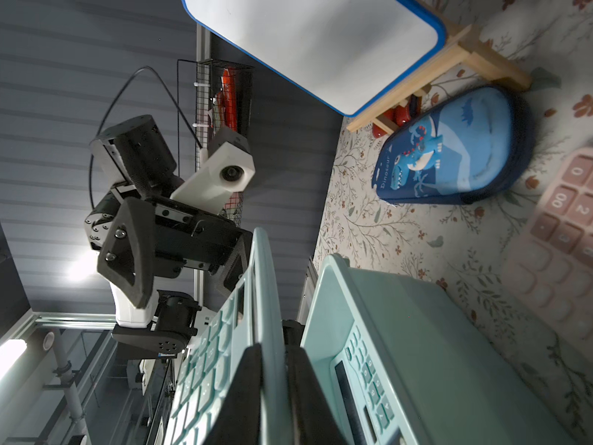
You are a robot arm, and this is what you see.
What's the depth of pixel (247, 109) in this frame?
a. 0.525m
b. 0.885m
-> a. 0.525m
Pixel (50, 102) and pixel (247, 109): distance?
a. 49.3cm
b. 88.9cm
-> a. 49.3cm
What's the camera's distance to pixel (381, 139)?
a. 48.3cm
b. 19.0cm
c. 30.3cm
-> a. 48.3cm
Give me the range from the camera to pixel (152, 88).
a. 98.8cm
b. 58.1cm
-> b. 58.1cm
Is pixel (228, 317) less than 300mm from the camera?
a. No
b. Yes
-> b. Yes
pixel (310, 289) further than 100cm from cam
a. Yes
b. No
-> b. No
